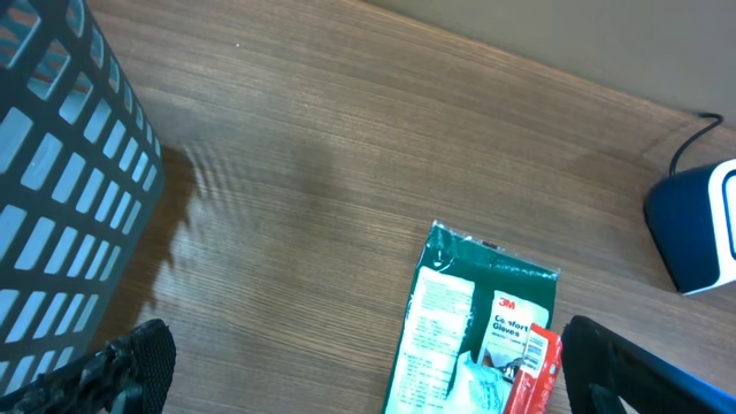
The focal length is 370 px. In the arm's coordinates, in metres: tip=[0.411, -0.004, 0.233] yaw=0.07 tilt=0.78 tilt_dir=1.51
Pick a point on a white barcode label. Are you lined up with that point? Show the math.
White barcode label: at (535, 352)
Spot straight below the gripper: (329, 332)
Gap right in the image ≈ 0.185 m
Gap up in the image ≈ -0.016 m
Image right, in the arm's axes = (cos(yaw), sin(yaw)) = (cos(0.07), sin(0.07)) = (0.998, 0.070)
Image up, in the arm's axes = (-sin(yaw), cos(yaw)) = (-0.070, 0.998)
Move = gap right · image right + gap up · image up = 0.185 · (0.998, 0.070) + (-0.016) · (-0.070, 0.998) = (0.186, -0.003) m
Goal = tip + move = (0.411, -0.004) + (0.186, -0.003) = (0.597, -0.007) m
Distance to move = √(0.186² + (-0.003)²) = 0.186 m
Lined up (within 0.02 m)? 0.186 ≥ 0.02, so no
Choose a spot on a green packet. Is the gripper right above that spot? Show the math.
Green packet: at (481, 293)
Spot straight below the gripper: (329, 332)
Gap right in the image ≈ 0.138 m
Gap up in the image ≈ 0.034 m
Image right, in the arm's axes = (cos(yaw), sin(yaw)) = (cos(0.07), sin(0.07)) = (0.998, 0.070)
Image up, in the arm's axes = (-sin(yaw), cos(yaw)) = (-0.070, 0.998)
Move = gap right · image right + gap up · image up = 0.138 · (0.998, 0.070) + 0.034 · (-0.070, 0.998) = (0.135, 0.044) m
Goal = tip + move = (0.411, -0.004) + (0.135, 0.044) = (0.546, 0.040) m
Distance to move = √(0.135² + 0.044²) = 0.142 m
Lined up (within 0.02 m)? 0.142 ≥ 0.02, so no
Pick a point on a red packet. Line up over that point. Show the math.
Red packet: at (535, 377)
Spot straight below the gripper: (329, 332)
Gap right in the image ≈ 0.183 m
Gap up in the image ≈ -0.037 m
Image right, in the arm's axes = (cos(yaw), sin(yaw)) = (cos(0.07), sin(0.07)) = (0.998, 0.070)
Image up, in the arm's axes = (-sin(yaw), cos(yaw)) = (-0.070, 0.998)
Move = gap right · image right + gap up · image up = 0.183 · (0.998, 0.070) + (-0.037) · (-0.070, 0.998) = (0.185, -0.024) m
Goal = tip + move = (0.411, -0.004) + (0.185, -0.024) = (0.596, -0.028) m
Distance to move = √(0.185² + (-0.024)²) = 0.187 m
Already lined up (within 0.02 m)? 0.187 ≥ 0.02, so no
